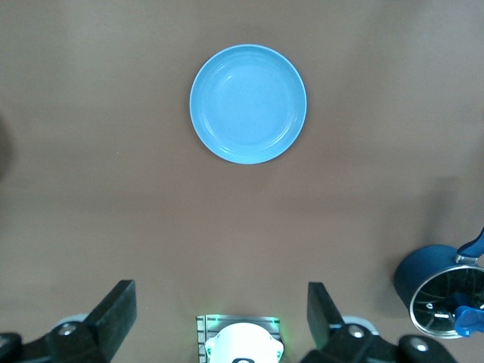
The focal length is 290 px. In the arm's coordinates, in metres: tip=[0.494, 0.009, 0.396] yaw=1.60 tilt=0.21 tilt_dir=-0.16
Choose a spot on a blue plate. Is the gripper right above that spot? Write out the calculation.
Blue plate: at (247, 96)
Going straight down, the gripper lands at: (244, 147)
Error right in the image ≈ 0.007 m
Error up in the image ≈ 0.089 m
Image right, in the arm's axes = (cos(yaw), sin(yaw)) = (cos(1.60), sin(1.60)) = (-0.029, 1.000)
Image up, in the arm's axes = (-sin(yaw), cos(yaw)) = (-1.000, -0.029)
Move = error right × image right + error up × image up = 0.007 × (-0.029, 1.000) + 0.089 × (-1.000, -0.029) = (-0.089, 0.004) m
Goal = tip + move = (0.494, 0.009) + (-0.089, 0.004) = (0.405, 0.013) m
Distance to move = √((-0.089)² + 0.004²) = 0.089 m
Lined up (within 0.02 m)? 0.089 ≥ 0.02, so no
